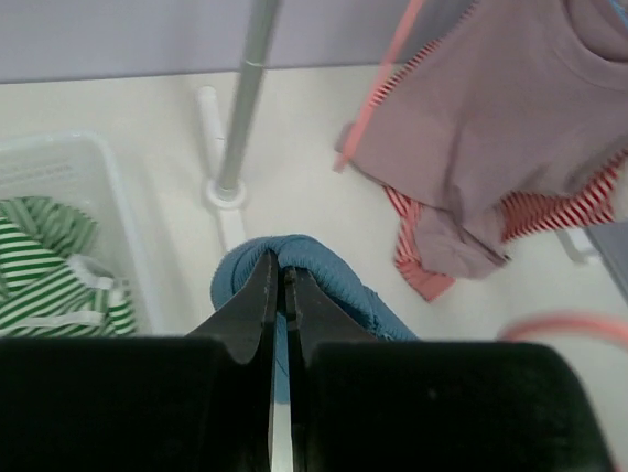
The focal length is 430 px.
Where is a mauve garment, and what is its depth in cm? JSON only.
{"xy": [511, 108], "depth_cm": 54.5}
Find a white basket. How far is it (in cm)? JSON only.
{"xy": [67, 168], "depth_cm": 50.2}
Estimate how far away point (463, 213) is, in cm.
57.5
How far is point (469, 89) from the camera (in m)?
0.62
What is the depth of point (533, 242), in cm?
66.2
